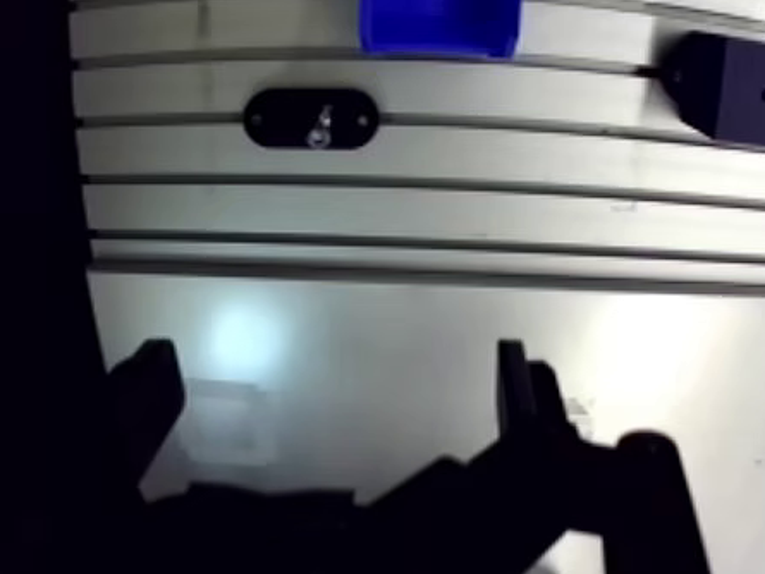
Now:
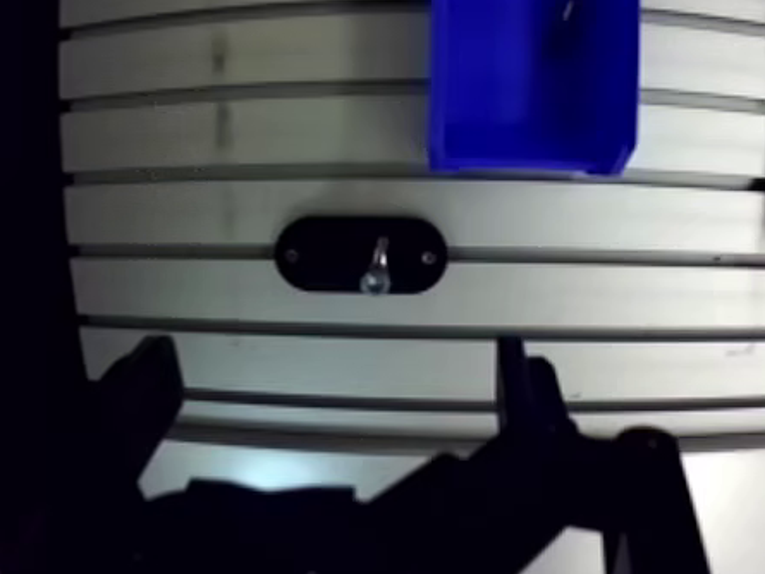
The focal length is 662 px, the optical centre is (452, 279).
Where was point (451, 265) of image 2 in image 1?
[382, 127]
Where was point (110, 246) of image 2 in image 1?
[109, 118]
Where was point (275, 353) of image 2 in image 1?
[242, 199]
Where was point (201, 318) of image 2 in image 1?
[183, 173]
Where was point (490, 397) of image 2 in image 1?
[414, 235]
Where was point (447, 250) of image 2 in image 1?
[379, 115]
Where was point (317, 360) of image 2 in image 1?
[275, 204]
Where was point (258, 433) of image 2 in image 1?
[227, 267]
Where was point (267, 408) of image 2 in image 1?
[235, 245]
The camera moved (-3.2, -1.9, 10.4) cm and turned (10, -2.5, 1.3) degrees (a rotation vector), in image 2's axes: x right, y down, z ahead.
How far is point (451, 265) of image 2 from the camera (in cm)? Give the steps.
Match in image 1: (382, 127)
Lens distortion: small
With the camera's turn undone = (382, 127) rotated by (-10, 2.5, -1.3) degrees = (410, 247)
Parallax in x = 410 − 451 = -41 px
Pixels from centre = 410 − 452 = -42 px
Depth = (focal length × move right − pixels from centre × move ahead) ÷ parallax = (662 × (-3.2) − (-42) × 10.4) ÷ (-41) = (-2118.4 − (-436.8)) ÷ (-41) = -1681.6 ÷ (-41) = 41.0 cm
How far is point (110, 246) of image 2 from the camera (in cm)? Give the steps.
Match in image 1: (109, 118)
Lens distortion: too large to triangulate
Depth by eye ≈ 40.5 cm
